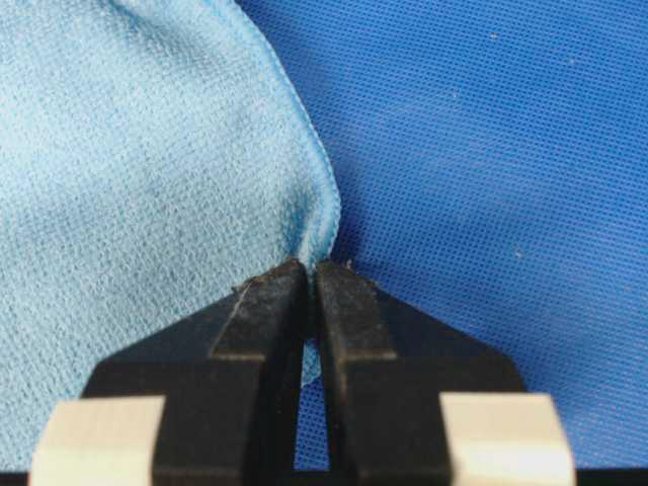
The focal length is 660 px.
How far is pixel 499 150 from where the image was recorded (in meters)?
0.162

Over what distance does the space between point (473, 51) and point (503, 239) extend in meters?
0.047

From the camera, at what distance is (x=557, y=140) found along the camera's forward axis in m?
0.163

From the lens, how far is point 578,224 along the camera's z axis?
0.533 feet

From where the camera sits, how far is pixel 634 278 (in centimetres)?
16.2

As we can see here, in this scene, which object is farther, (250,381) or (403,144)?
(403,144)

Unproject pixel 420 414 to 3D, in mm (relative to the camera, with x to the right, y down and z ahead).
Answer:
(12, 19, 78)

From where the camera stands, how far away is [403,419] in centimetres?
7.8

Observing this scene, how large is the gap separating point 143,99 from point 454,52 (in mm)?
77

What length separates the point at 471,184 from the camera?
16.1cm

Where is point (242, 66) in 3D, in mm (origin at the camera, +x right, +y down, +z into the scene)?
(-18, -44, 155)

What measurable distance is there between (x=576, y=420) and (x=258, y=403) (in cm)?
10.2

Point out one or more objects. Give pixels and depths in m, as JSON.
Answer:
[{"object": "towel", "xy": [132, 153], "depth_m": 0.154}]

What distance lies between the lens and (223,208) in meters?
0.153

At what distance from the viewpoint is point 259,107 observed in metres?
0.154

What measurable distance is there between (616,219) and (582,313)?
25mm

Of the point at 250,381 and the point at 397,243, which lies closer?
the point at 250,381
